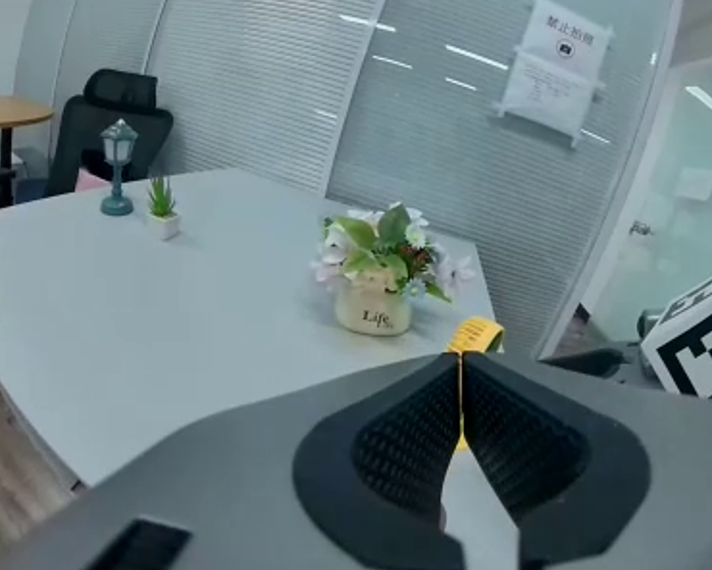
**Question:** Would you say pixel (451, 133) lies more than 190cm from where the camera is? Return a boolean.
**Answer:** false

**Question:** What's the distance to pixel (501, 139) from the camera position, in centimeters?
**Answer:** That's 83.4cm.

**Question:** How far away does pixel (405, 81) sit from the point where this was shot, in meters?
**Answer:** 0.846m, roughly.

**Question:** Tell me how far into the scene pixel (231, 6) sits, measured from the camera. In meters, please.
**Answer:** Looks like 0.891m.

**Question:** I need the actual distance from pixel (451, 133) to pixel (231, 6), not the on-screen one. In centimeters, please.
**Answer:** About 107.1cm, straight-line.

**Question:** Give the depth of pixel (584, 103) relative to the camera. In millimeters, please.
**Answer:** The camera is 671mm from pixel (584, 103).

